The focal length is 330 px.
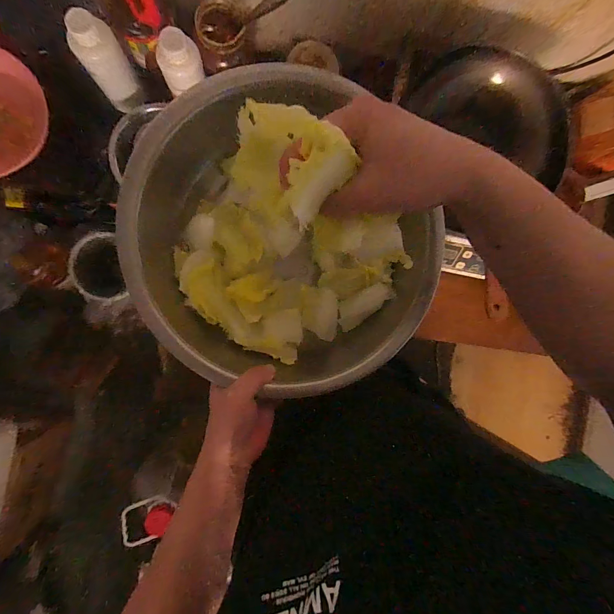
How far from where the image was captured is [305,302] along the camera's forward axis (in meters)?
0.43

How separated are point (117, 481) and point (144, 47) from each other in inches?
65.46

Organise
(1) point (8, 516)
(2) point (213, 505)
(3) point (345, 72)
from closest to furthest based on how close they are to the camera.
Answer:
(2) point (213, 505)
(3) point (345, 72)
(1) point (8, 516)

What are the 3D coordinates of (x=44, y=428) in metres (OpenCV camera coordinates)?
(-1.026, 0.475, 1.305)

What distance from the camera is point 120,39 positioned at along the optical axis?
0.60 metres

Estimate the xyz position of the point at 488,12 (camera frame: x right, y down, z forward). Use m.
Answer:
(0.322, -0.525, 0.594)

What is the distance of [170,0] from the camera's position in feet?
1.99

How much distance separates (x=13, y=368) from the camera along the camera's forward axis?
1263 mm

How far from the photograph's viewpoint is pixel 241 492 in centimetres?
36.1

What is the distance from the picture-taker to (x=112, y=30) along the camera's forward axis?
23.51 inches

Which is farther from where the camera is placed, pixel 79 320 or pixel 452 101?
pixel 79 320

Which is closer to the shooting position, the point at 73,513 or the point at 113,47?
the point at 113,47

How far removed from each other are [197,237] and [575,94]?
35.00 inches

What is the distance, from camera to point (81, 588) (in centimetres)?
135.0

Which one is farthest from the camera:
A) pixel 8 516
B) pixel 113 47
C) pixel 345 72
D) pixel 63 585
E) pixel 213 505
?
pixel 63 585

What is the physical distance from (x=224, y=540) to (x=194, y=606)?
0.05 m

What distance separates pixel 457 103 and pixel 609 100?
37.3cm

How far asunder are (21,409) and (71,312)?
15.95 inches

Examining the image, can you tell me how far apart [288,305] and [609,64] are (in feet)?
2.70

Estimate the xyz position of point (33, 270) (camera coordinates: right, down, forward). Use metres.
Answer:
(-0.892, -0.119, 1.086)

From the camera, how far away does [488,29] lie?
0.62 meters

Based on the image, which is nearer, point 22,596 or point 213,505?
point 213,505

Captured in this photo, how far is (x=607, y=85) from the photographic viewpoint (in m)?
0.70
